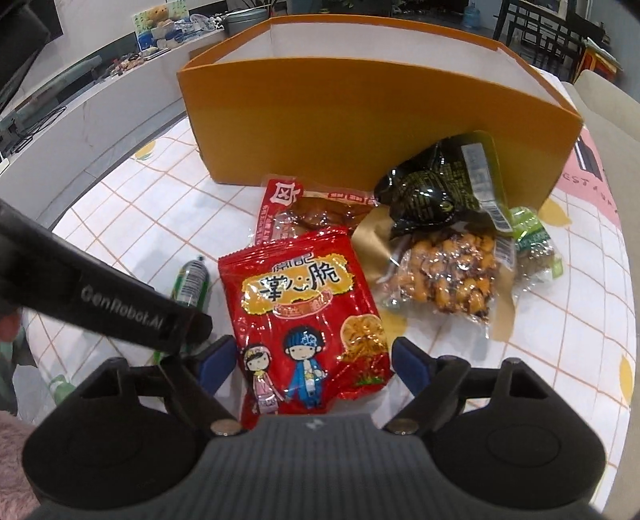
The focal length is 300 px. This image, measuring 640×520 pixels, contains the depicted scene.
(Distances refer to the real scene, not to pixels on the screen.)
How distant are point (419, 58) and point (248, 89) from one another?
0.245 meters

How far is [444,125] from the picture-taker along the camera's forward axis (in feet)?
0.537

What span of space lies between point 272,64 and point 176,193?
6.11 inches

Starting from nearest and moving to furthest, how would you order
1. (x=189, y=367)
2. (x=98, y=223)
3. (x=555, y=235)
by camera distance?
(x=189, y=367)
(x=555, y=235)
(x=98, y=223)

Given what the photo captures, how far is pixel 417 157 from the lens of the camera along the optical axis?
0.187 m

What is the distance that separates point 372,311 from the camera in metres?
0.151

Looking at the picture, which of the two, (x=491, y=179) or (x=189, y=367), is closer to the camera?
(x=189, y=367)

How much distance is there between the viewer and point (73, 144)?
3.068 feet

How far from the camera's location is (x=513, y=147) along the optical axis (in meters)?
0.158

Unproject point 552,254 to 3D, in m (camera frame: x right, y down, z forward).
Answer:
(0.164, -0.011, 0.160)

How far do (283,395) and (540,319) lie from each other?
180 mm

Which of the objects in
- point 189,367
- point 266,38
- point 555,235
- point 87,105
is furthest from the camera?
point 87,105

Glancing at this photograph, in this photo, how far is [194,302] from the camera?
0.542ft

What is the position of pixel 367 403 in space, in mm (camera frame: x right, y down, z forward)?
(28, 72, 149)

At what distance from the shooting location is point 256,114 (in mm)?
187

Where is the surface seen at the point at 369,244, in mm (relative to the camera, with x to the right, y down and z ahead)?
(34, -17, 187)

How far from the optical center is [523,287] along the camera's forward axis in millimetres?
184

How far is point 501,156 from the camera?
168mm

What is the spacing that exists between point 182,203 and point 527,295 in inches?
11.54

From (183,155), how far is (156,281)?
16.1 cm

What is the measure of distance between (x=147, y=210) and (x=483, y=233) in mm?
272

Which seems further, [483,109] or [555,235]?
[555,235]

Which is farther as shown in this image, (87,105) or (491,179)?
(87,105)
